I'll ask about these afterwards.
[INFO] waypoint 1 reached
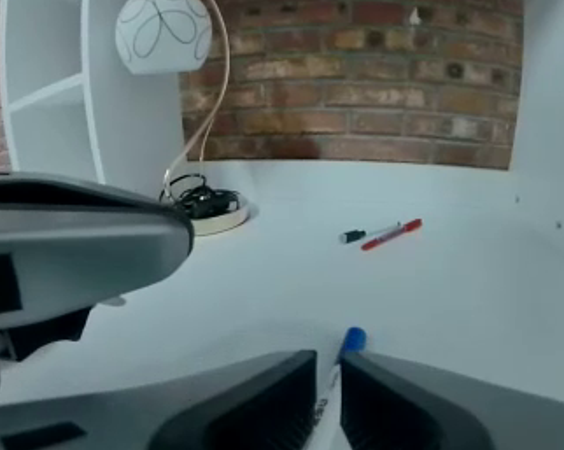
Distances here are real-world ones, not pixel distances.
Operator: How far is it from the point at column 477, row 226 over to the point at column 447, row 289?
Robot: The vector from the point at column 477, row 226 to the point at column 447, row 289 has a length of 20.9 centimeters.
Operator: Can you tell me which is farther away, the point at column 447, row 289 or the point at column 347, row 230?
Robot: Of the point at column 447, row 289 and the point at column 347, row 230, the one farther from the camera is the point at column 347, row 230.
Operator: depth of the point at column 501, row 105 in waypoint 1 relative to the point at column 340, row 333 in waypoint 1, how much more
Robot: The distance from the camera to the point at column 501, row 105 in waypoint 1 exceeds that to the point at column 340, row 333 in waypoint 1 by 21.2 centimeters.
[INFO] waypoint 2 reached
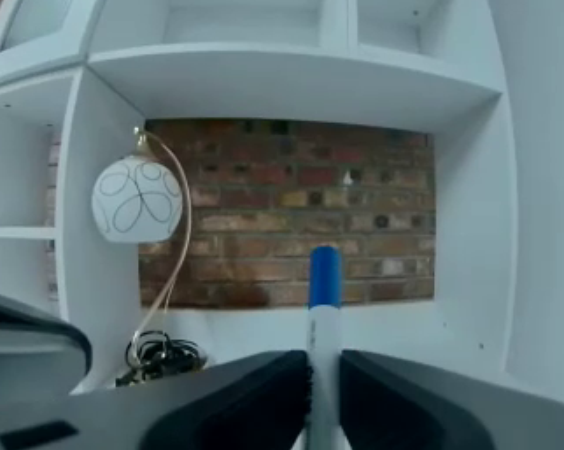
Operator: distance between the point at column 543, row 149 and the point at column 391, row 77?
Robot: As the crow flies, the point at column 543, row 149 to the point at column 391, row 77 is 27.0 centimeters.
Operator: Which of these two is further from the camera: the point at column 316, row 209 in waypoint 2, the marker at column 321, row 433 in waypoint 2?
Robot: Measured from the camera, the farther of the point at column 316, row 209 in waypoint 2 and the marker at column 321, row 433 in waypoint 2 is the point at column 316, row 209 in waypoint 2.
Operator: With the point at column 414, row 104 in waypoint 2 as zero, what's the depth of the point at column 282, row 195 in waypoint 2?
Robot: From the viewpoint, the point at column 282, row 195 in waypoint 2 is farther than the point at column 414, row 104 in waypoint 2 by approximately 19.9 centimeters.
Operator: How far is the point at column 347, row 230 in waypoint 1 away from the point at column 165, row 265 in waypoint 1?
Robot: The estimated distance from the point at column 165, row 265 in waypoint 1 to the point at column 347, row 230 in waypoint 1 is 32.6 centimeters.
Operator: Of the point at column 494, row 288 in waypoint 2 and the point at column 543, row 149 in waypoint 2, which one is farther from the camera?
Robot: Between the point at column 494, row 288 in waypoint 2 and the point at column 543, row 149 in waypoint 2, the one that lies farther from the camera is the point at column 494, row 288 in waypoint 2.
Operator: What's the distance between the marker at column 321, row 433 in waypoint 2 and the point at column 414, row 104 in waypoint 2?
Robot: The distance from the marker at column 321, row 433 in waypoint 2 to the point at column 414, row 104 in waypoint 2 is 53.0 centimeters.
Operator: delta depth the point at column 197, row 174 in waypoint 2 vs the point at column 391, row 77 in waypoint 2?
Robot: From the camera, the point at column 197, row 174 in waypoint 2 is more distant than the point at column 391, row 77 in waypoint 2 by 27.4 centimeters.
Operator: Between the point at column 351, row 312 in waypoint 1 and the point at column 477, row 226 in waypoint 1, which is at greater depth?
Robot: Checking the point at column 351, row 312 in waypoint 1 against the point at column 477, row 226 in waypoint 1, the farther from the camera turns out to be the point at column 477, row 226 in waypoint 1.
